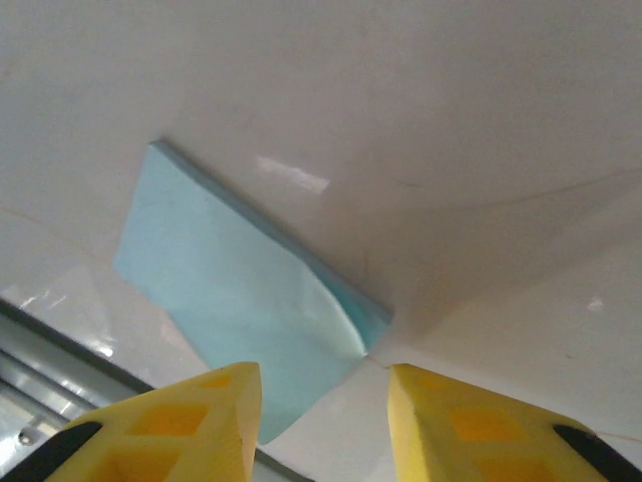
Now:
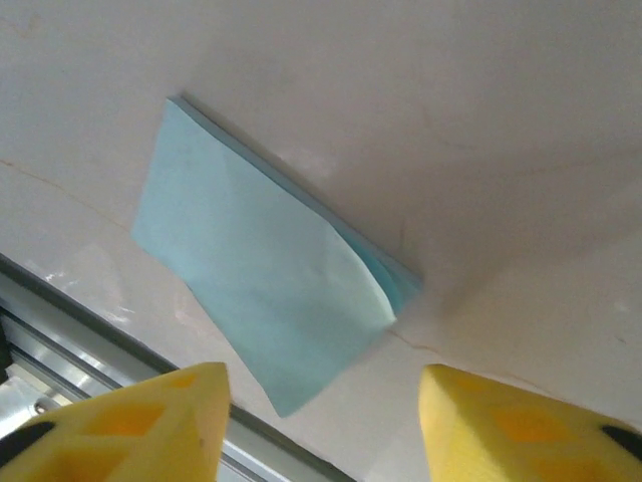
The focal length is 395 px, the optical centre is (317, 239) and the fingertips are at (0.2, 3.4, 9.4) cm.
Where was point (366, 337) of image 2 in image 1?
[340, 369]
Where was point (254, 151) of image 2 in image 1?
[233, 193]
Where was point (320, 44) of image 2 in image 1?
[287, 95]
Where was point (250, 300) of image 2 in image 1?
[230, 331]
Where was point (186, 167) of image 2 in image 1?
[168, 206]
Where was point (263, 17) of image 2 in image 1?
[235, 70]
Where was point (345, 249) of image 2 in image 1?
[320, 287]
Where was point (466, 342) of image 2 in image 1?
[433, 365]
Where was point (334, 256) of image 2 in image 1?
[309, 293]
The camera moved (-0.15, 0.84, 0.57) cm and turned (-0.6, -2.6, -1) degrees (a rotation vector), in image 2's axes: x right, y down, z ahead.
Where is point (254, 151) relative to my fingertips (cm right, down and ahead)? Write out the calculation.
In image 1: (233, 193)
Lens distortion: small
With the camera's turn undone = (233, 193) rotated by (0.6, 2.6, 1) degrees = (252, 188)
Parallax in y = 188 − 151 = 37 px
Pixels from centre = 188 − 239 = -51 px
Depth = (focal length × move down − pixels from centre × move ahead) / parallax = (395 × 0.84 − (-51) × 0.57) / 37 = (331.8 − (-29.07)) / 37 = 360.87 / 37 = 9.8 cm
Right of the camera = (x − centre x) × depth / focal length = (254 − 317) × 9.8 / 395 = -1.6 cm
Down from the camera = (y − centre y) × depth / focal length = (151 − 239) × 9.8 / 395 = -2.2 cm
Offset = (right, down, depth) − fingertips = (-1.6, -2.2, 9.8) − (0.2, 3.4, 9.4) = (-1.8, -5.6, 0.4) cm
If I closed now, would that point be between the fingertips? no
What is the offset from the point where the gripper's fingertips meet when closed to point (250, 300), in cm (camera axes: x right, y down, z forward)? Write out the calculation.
In image 1: (230, 331)
Lens distortion: small
With the camera's turn undone = (230, 331) rotated by (0.6, 2.6, 1) degrees = (247, 324)
Parallax in y = 324 − 300 = 24 px
Pixels from centre = 324 − 239 = 85 px
Depth = (focal length × move down − pixels from centre × move ahead) / parallax = (395 × 0.84 − 85 × 0.57) / 24 = (331.8 − 48.45) / 24 = 283.35 / 24 = 11.8 cm
Right of the camera = (x − centre x) × depth / focal length = (250 − 317) × 11.8 / 395 = -2.0 cm
Down from the camera = (y − centre y) × depth / focal length = (300 − 239) × 11.8 / 395 = 1.8 cm
Offset = (right, down, depth) − fingertips = (-2.0, 1.8, 11.8) − (0.2, 3.4, 9.4) = (-2.2, -1.6, 2.4) cm
If I closed now, would that point be between the fingertips? no
